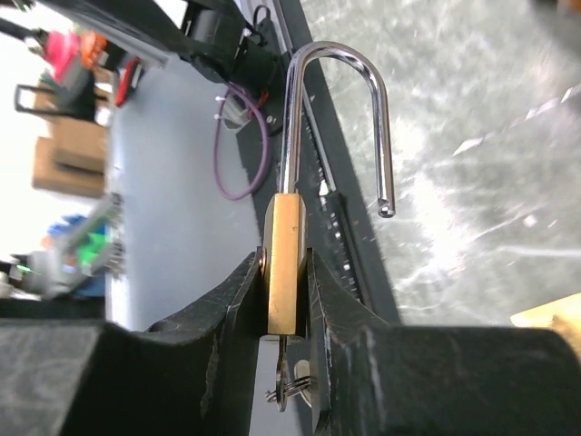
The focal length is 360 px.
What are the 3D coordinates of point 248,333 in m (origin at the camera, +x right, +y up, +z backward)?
(-0.009, -0.022, -0.068)

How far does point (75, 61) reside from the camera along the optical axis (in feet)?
3.932

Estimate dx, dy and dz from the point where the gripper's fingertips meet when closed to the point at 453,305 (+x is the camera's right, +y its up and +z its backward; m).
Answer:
(0.144, -0.061, -0.165)

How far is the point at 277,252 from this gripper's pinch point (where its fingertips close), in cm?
4.0

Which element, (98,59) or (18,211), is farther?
(18,211)

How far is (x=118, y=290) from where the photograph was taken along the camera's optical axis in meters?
0.726

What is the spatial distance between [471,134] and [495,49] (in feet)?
0.272

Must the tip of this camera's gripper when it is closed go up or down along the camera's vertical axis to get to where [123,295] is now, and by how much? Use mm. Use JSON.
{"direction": "down", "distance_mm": 140}

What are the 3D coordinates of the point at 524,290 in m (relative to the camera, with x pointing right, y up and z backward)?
(0.182, -0.059, -0.283)

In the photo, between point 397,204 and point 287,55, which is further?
point 287,55

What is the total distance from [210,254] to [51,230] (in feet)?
6.016

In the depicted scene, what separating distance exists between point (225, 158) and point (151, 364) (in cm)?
55.0

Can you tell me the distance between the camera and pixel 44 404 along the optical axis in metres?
0.029

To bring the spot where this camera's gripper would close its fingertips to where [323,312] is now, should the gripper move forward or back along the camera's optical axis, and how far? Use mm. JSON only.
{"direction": "back", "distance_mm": 66}

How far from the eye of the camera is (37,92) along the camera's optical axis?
1.742 metres

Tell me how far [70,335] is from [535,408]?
0.138 ft

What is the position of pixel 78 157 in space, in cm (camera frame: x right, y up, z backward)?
(-135.6, 36.3, -219.4)

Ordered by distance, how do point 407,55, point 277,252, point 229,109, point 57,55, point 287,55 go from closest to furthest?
point 277,252, point 407,55, point 287,55, point 229,109, point 57,55

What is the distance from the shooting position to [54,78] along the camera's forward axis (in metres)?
1.251

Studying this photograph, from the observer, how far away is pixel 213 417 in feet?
0.161

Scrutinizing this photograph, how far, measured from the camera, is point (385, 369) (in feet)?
0.102

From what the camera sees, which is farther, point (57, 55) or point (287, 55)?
point (57, 55)

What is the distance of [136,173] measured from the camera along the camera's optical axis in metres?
0.762

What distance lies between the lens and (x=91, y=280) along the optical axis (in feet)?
2.662

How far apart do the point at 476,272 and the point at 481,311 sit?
3.3 centimetres

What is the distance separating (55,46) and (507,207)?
137.2 centimetres

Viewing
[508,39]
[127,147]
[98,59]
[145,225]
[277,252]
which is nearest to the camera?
[277,252]
